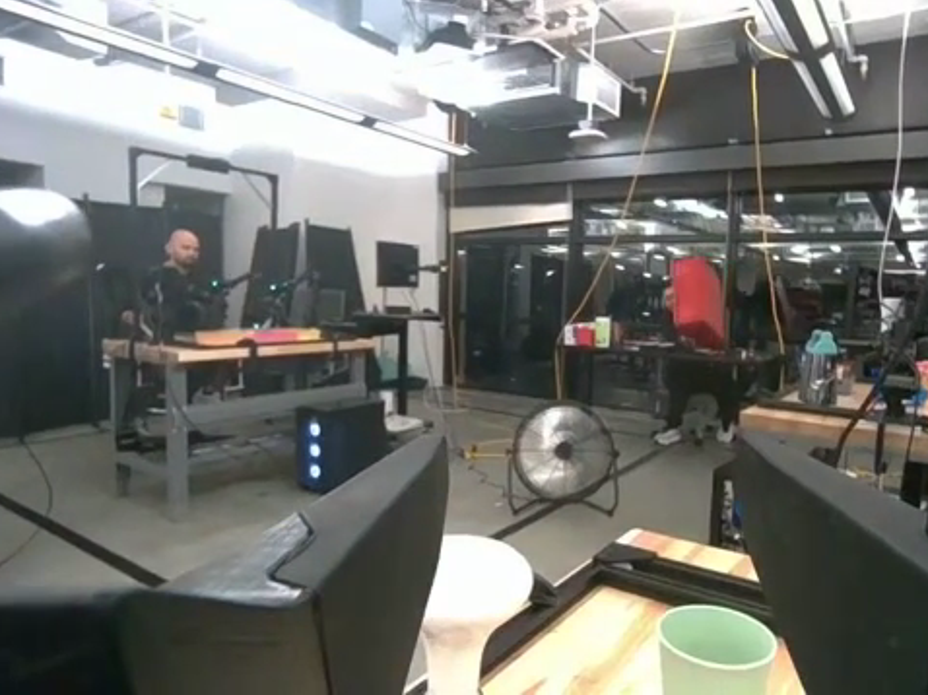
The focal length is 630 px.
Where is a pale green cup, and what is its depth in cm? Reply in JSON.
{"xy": [717, 645], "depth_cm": 46.0}
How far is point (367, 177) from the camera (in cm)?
510.6
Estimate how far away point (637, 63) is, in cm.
452.2
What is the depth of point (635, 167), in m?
4.74
